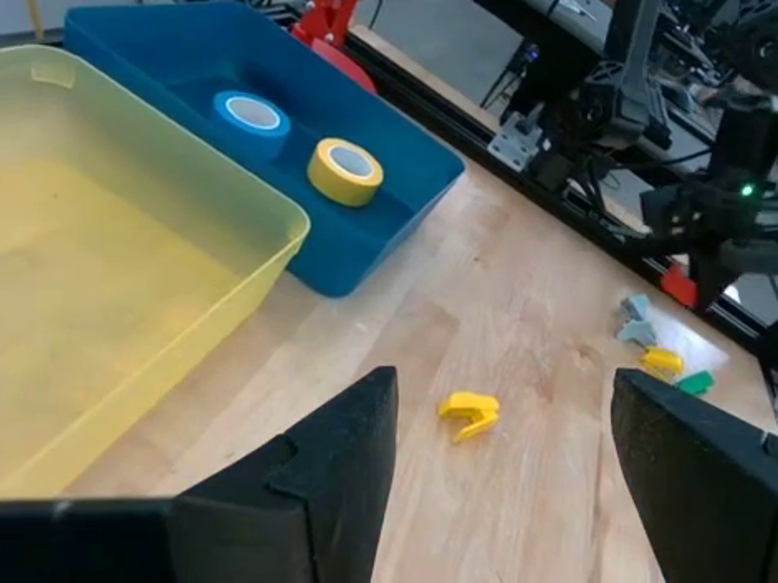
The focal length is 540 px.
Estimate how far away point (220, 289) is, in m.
0.334
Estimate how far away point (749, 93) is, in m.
0.493
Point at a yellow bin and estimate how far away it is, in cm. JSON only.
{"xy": [110, 244], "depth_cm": 31.6}
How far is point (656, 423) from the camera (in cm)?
8.6
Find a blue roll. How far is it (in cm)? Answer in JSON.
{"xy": [260, 121], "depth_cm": 43.0}
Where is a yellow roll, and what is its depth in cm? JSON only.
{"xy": [345, 174], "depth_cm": 44.1}
